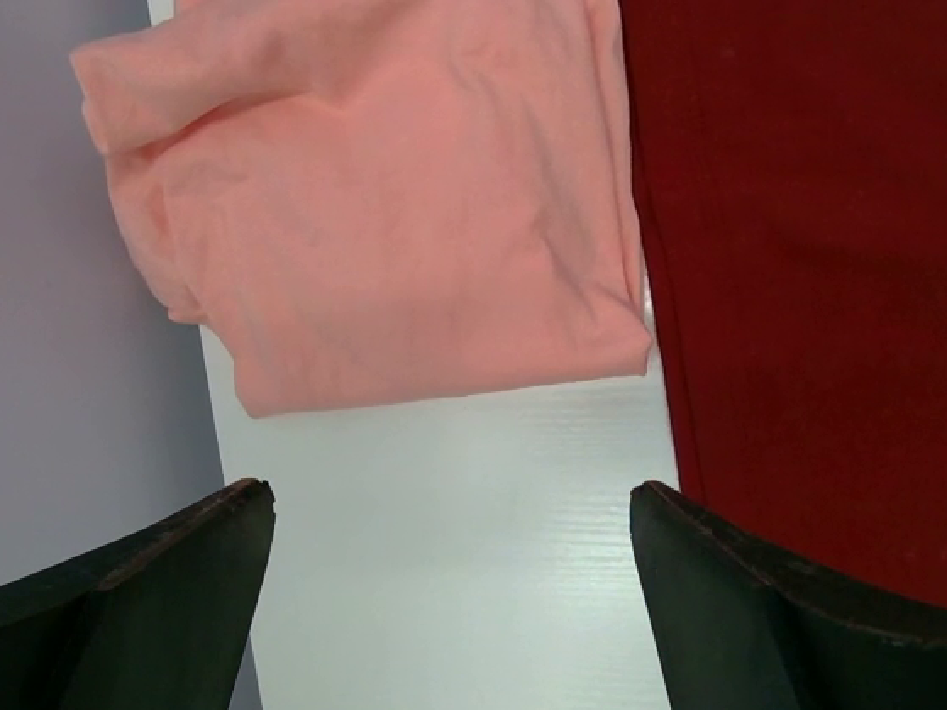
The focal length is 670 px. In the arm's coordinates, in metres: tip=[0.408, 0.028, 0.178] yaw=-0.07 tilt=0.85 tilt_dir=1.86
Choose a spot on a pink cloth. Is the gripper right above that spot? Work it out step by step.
Pink cloth: at (368, 187)
Going straight down, the gripper lands at: (595, 412)
Offset right in the picture ≈ -0.086 m
Offset up in the picture ≈ 0.097 m
Picture right, in the arm's axes = (cos(yaw), sin(yaw)) = (cos(-0.07), sin(-0.07)) = (0.998, -0.070)
Picture up, in the arm's axes = (-sin(yaw), cos(yaw)) = (0.070, 0.998)
Move = offset right × picture right + offset up × picture up = -0.086 × (0.998, -0.070) + 0.097 × (0.070, 0.998) = (-0.079, 0.103) m
New position = tip + move = (0.408, 0.028) + (-0.079, 0.103) = (0.329, 0.131) m
Length of the move = √((-0.079)² + 0.103²) = 0.130 m
Lined up (within 0.02 m)? 0.130 ≥ 0.02, so no
